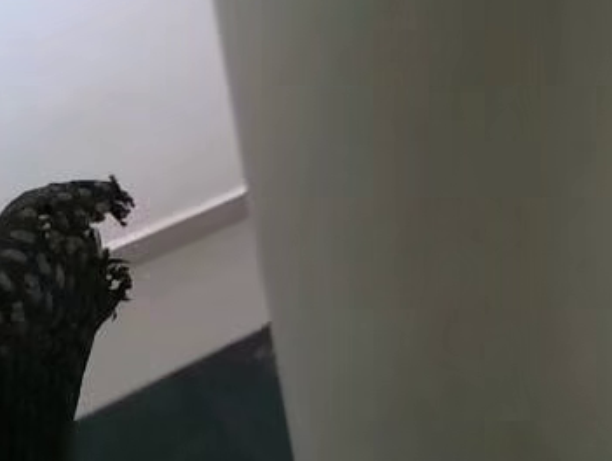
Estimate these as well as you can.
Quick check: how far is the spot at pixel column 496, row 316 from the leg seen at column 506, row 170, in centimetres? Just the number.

1.0

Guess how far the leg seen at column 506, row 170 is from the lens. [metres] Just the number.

0.039

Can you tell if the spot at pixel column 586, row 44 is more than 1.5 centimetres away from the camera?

Yes

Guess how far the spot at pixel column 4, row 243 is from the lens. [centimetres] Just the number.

8.0

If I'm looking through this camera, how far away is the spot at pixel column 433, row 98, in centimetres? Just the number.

3.8

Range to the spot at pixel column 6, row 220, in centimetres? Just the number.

8.7

